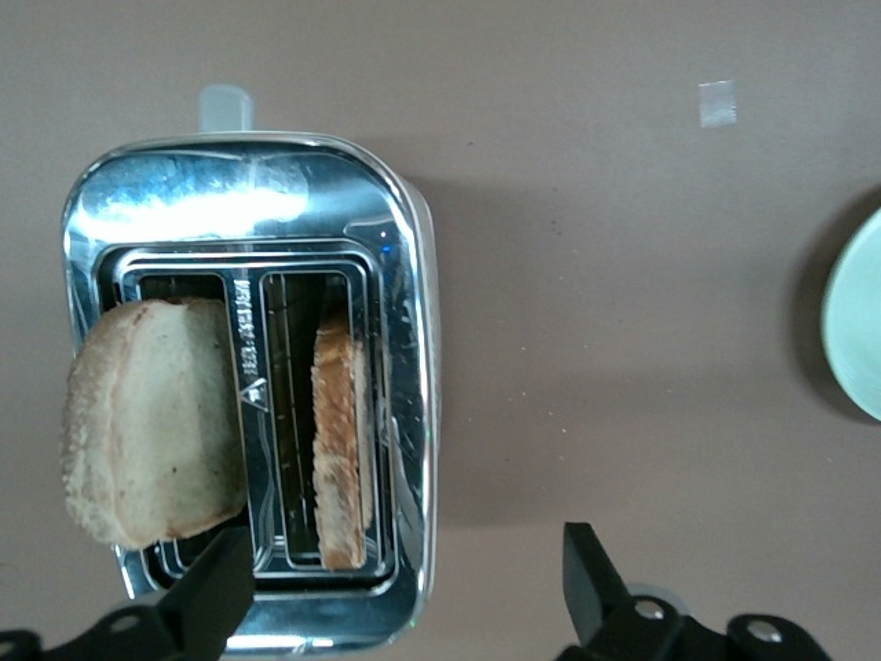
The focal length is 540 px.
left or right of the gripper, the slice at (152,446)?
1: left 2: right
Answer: 1: left
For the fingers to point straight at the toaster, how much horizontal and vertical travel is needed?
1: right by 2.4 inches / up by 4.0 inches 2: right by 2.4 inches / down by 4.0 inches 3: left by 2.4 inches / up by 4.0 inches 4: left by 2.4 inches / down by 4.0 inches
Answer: 3: left by 2.4 inches / up by 4.0 inches
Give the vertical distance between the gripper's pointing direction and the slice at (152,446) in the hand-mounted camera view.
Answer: up by 0.7 inches
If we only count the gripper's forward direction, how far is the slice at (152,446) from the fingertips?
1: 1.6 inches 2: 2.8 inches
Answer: 1: 1.6 inches
